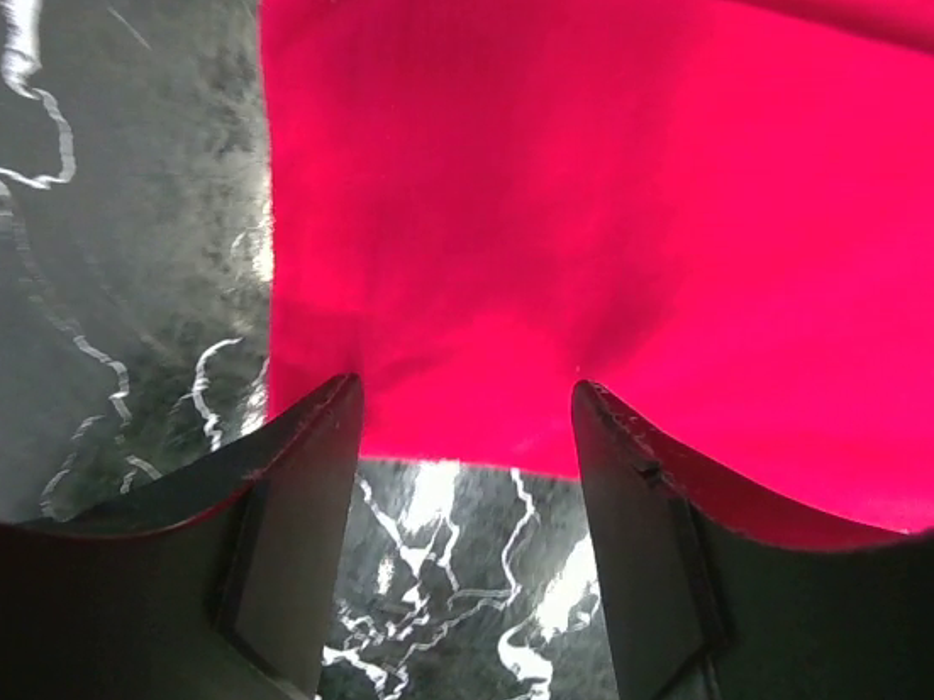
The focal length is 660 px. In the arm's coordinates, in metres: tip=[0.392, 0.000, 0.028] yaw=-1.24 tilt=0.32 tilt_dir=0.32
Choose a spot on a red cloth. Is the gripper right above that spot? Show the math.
Red cloth: at (719, 207)
Going straight down, the gripper lands at: (467, 375)
Gap right in the image ≈ 0.052 m
Gap up in the image ≈ 0.043 m
Image right, in the arm's axes = (cos(yaw), sin(yaw)) = (cos(-1.24), sin(-1.24)) = (0.325, -0.946)
Image up, in the arm's axes = (-sin(yaw), cos(yaw)) = (0.946, 0.325)
Move = gap right × image right + gap up × image up = 0.052 × (0.325, -0.946) + 0.043 × (0.946, 0.325) = (0.058, -0.035) m
Target = tip + move = (0.392, 0.000) + (0.058, -0.035) = (0.450, -0.035) m
Distance to move = √(0.058² + (-0.035)²) = 0.068 m
Lined up (within 0.02 m)? 0.068 ≥ 0.02, so no
